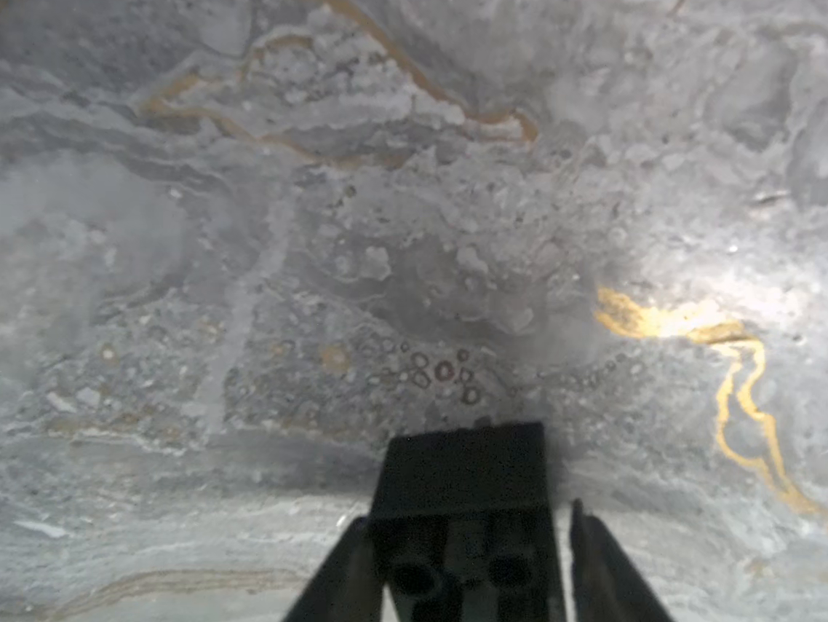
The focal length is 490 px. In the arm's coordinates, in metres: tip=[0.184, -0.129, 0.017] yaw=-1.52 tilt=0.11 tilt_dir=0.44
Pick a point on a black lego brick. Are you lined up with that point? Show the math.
Black lego brick: pixel (459, 475)
Spot straight below the gripper: (479, 546)
Gap right in the image ≈ -0.003 m
Gap up in the image ≈ 0.016 m
Image right, in the arm's axes = (cos(yaw), sin(yaw)) = (cos(-1.52), sin(-1.52)) = (0.051, -0.999)
Image up, in the arm's axes = (-sin(yaw), cos(yaw)) = (0.999, 0.051)
Move = gap right × image right + gap up × image up = -0.003 × (0.051, -0.999) + 0.016 × (0.999, 0.051) = (0.016, 0.004) m
New position = tip + move = (0.184, -0.129) + (0.016, 0.004) = (0.200, -0.125) m
Distance to move = √(0.016² + 0.004²) = 0.016 m
Lined up (within 0.02 m)? 0.016 < 0.02, so yes
